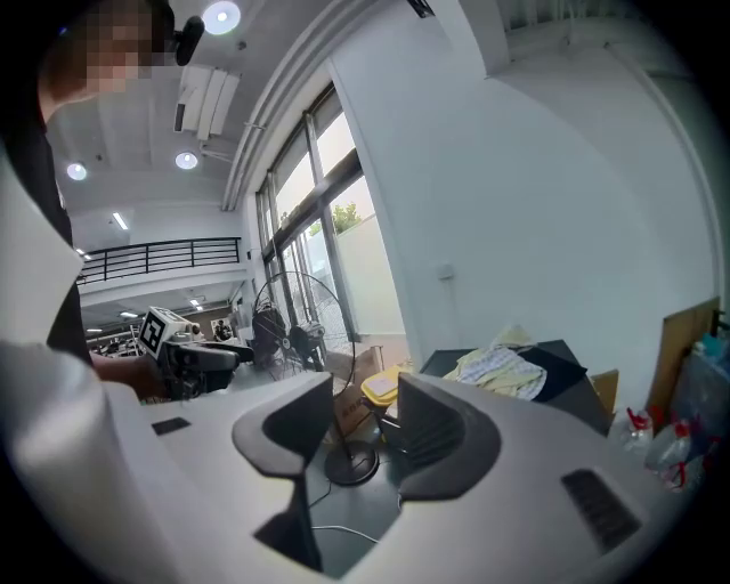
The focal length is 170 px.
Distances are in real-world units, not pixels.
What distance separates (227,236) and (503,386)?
20.022 ft

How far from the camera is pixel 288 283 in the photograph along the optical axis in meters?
2.98

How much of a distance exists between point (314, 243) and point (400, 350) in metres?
1.87

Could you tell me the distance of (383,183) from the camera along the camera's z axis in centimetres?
117.0

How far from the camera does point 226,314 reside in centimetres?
482.6

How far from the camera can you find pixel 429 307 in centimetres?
109.3

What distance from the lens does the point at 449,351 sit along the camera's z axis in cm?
77.0

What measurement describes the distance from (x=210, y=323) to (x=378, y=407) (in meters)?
6.19

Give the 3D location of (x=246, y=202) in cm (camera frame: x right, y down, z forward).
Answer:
(-311.7, -227.3, 374.2)

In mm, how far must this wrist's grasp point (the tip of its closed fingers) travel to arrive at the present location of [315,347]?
968

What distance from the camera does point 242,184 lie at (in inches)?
136.49

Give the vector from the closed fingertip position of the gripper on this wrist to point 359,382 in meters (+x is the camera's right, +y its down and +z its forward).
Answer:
(-0.040, 0.795, 1.326)

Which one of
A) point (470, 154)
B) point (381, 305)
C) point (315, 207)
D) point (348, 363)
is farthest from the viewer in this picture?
point (315, 207)

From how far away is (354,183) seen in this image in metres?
1.81

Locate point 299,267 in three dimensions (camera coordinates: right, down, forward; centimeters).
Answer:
(-109.5, -35.0, 275.4)

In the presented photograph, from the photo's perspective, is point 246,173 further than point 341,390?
Yes

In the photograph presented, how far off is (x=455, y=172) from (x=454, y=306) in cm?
80.7

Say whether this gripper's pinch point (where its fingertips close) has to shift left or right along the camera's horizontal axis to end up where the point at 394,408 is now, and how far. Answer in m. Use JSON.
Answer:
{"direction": "right", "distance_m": 0.099}

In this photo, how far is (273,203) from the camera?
320.8cm

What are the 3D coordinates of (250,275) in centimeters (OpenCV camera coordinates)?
(-299.9, -34.0, 401.2)

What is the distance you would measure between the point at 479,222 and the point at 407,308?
0.71 metres

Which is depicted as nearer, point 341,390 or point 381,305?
point 341,390

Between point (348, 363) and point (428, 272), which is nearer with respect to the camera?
point (428, 272)

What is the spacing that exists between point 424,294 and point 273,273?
12.154ft

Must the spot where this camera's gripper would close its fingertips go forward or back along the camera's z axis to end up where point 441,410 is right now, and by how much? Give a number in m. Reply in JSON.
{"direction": "back", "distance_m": 0.042}

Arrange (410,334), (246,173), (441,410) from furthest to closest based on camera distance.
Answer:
(246,173)
(410,334)
(441,410)

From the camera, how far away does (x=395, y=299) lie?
1.68m
